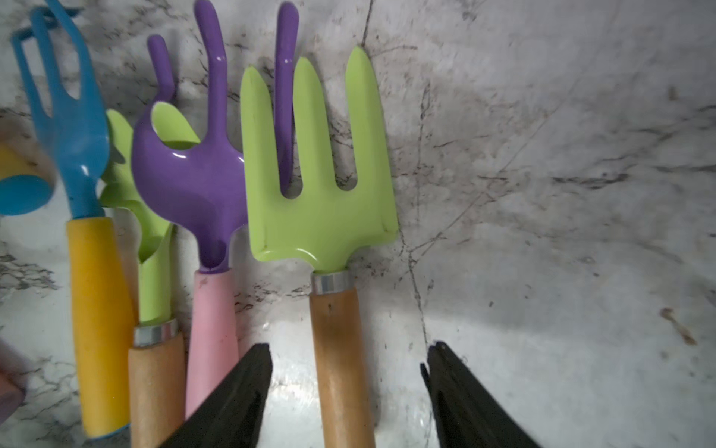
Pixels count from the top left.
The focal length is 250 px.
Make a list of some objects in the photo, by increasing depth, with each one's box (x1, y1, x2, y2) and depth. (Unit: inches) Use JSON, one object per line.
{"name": "pink plastic handle", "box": [185, 270, 239, 419], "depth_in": 4.5}
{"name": "green garden tool", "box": [241, 47, 398, 448], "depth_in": 4.6}
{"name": "green garden tool", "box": [100, 36, 200, 448], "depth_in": 4.8}
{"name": "blue garden fork", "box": [12, 0, 135, 438], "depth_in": 4.8}
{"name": "blue yellow tool handle", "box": [66, 217, 135, 438], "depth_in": 5.0}

